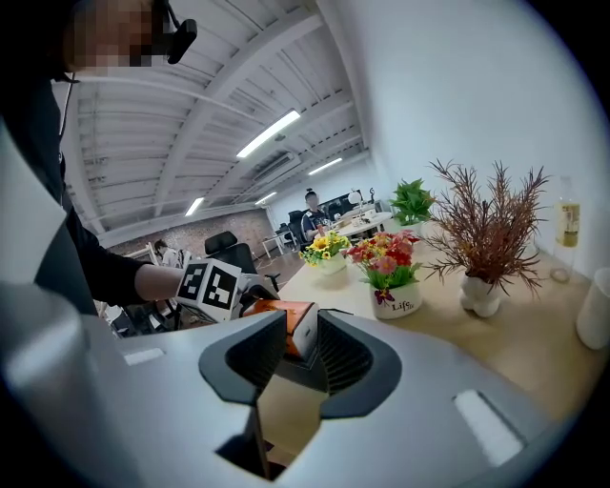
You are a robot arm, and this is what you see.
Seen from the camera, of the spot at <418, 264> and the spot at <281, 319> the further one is the spot at <418, 264>.
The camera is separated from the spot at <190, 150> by 193.3 cm.
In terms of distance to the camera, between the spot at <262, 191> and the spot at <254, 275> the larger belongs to the spot at <262, 191>.
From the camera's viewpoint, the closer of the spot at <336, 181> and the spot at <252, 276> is the spot at <252, 276>.
